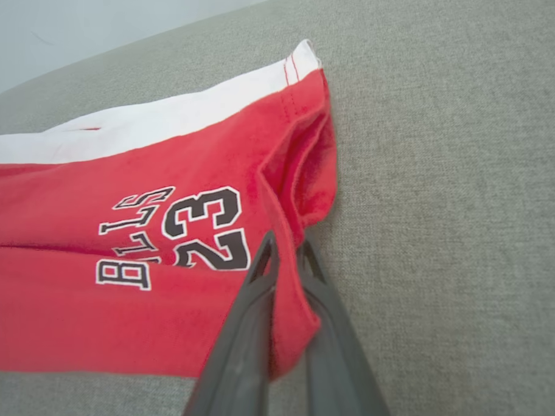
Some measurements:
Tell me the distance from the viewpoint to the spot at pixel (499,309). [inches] 3.4 inches
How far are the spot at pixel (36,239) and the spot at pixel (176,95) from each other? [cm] 12.5 centimetres
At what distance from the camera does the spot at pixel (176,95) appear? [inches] 8.4 inches
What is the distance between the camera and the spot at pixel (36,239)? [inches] 5.6 inches
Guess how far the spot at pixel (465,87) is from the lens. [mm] 133 millimetres
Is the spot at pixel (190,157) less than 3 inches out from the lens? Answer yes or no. no
